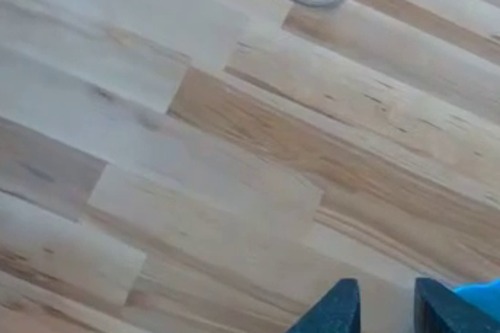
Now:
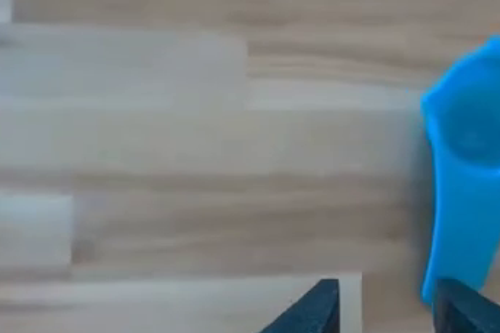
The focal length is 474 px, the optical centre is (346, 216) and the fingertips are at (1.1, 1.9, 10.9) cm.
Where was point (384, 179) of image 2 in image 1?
out of view
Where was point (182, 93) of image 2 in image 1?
[258, 212]
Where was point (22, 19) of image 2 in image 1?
[173, 115]
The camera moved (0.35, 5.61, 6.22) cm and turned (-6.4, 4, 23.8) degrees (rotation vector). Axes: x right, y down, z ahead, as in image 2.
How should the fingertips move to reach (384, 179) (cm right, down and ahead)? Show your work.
In image 1: out of view, so can't triangulate
Depth by eye ≈ 25.6 cm
Right of the camera = (x - centre x) · depth / focal length = (384 - 346) · 25.6 / 474 = 2.1 cm
Down from the camera = (y - centre y) · depth / focal length = (179 - 216) · 25.6 / 474 = -2.0 cm
Offset = (right, down, depth) - fingertips = (2.1, -2.0, 25.6) - (1.1, 1.9, 10.9) = (1.0, -3.9, 14.7) cm
Would the fingertips close on that exact spot? no
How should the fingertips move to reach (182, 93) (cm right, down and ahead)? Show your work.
In image 1: (258, 212)
Lens distortion: small
With the camera's turn undone = (258, 212) rotated by (6.4, -4, -23.8) degrees = (219, 203)
Shift in y = 203 - 93 = 110 px
Pixels from centre = 203 - 216 = -13 px
Depth = (focal length · move down - pixels from centre · move ahead) / shift = (474 · 5.61 - (-13) · 6.22) / 110 = (2659.14 - (-80.86)) / 110 = 2740 / 110 = 24.9 cm
Right of the camera = (x - centre x) · depth / focal length = (182 - 346) · 24.9 / 474 = -8.6 cm
Down from the camera = (y - centre y) · depth / focal length = (93 - 216) · 24.9 / 474 = -6.5 cm
Offset = (right, down, depth) - fingertips = (-8.6, -6.5, 24.9) - (1.1, 1.9, 10.9) = (-9.7, -8.4, 14.0) cm
Would the fingertips close on that exact spot? no
